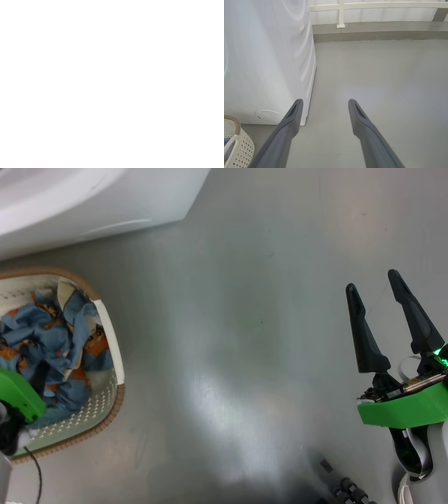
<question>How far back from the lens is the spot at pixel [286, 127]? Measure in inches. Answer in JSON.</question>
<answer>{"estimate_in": 2.5}</answer>
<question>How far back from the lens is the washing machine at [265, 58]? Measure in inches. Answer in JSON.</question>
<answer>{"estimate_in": 7.9}</answer>
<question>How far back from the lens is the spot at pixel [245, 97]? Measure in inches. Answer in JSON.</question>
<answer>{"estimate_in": 11.1}</answer>
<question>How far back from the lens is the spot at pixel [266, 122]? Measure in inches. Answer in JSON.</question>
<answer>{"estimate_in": 15.4}</answer>
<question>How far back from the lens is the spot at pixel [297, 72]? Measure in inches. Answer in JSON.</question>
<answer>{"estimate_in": 12.6}</answer>
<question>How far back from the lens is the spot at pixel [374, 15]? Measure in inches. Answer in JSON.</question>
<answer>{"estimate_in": 38.6}</answer>
